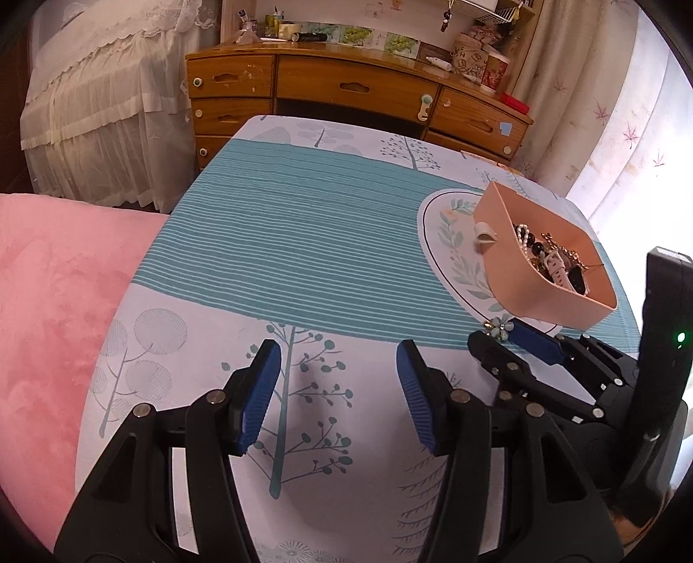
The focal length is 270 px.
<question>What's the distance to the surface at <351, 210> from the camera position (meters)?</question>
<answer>0.241 m</answer>
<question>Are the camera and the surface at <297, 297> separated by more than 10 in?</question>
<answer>no</answer>
